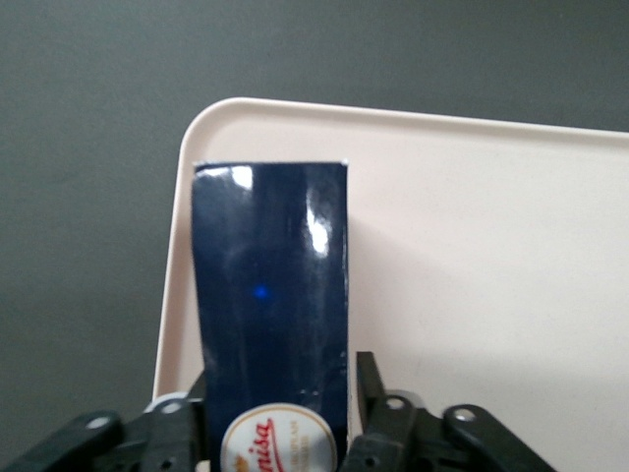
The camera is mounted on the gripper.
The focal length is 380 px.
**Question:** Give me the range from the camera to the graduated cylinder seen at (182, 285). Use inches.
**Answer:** No graduated cylinder in view, so I can't say.

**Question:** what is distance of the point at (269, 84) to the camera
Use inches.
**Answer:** Close to 8.5 inches.

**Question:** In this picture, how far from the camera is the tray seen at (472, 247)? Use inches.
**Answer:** 8.2 inches or so.

